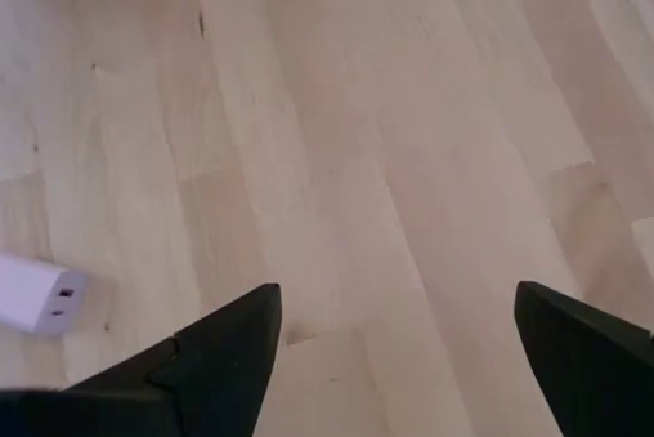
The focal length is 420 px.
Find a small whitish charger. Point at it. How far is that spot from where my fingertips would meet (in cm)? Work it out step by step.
Where the fingertips would meet: pixel (405, 302), depth ≈ 10.9 cm
Small whitish charger: pixel (25, 295), depth ≈ 25.1 cm
Forward = object depth - fingertip depth = 25.1 - 10.9 = 14.2 cm
Right of the fingertips ≈ -21.6 cm
Down from the fingertips ≈ 2.1 cm
Straight-line distance = sqrt(forward^2 + right^2 + down^2) = sqrt(14.2^2 + (-21.6)^2 + 2.1^2) = 25.9 cm
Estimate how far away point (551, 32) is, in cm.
31.2
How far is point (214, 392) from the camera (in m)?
0.070
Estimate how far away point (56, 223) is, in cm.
29.1
